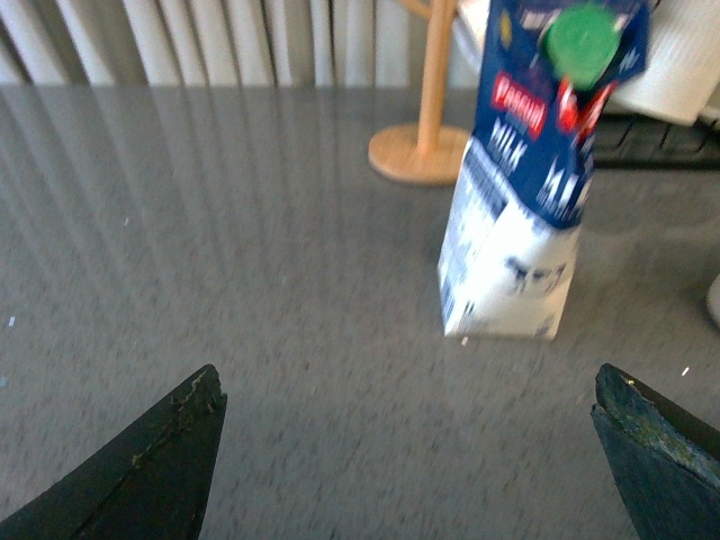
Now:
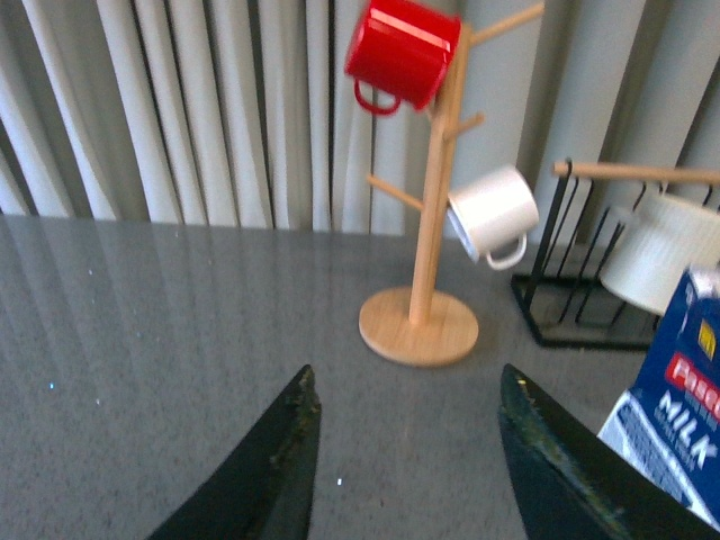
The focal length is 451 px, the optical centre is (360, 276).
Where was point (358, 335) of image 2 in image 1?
[368, 165]
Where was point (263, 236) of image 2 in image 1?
[266, 93]
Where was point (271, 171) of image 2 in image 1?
[267, 18]
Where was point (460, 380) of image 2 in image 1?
hidden
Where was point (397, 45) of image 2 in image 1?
out of view
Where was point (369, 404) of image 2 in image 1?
[383, 214]
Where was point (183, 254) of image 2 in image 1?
[186, 111]
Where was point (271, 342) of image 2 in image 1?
[283, 173]
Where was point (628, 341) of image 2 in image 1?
[638, 157]
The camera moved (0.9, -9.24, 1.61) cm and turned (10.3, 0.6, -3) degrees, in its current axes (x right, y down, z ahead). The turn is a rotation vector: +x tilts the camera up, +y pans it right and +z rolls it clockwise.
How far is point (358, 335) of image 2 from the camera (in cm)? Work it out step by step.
In image 1: (368, 165)
Lens distortion: small
Without the rotation = (368, 165) rotated by (-10.3, -0.6, 3) degrees = (367, 249)
Shift in y = 249 - 335 = -86 px
Pixels from centre = 249 - 276 = -27 px
Depth = (focal length × move down - pixels from centre × move ahead) / shift = (451 × (-9.24) - (-27) × 1.61) / (-86) = (-4167.24 - (-43.47)) / (-86) = -4123.77 / (-86) = 48.0 cm
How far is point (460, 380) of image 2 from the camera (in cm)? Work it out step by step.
In image 1: hidden, so can't triangulate
Estimated depth ≈ 42.2 cm
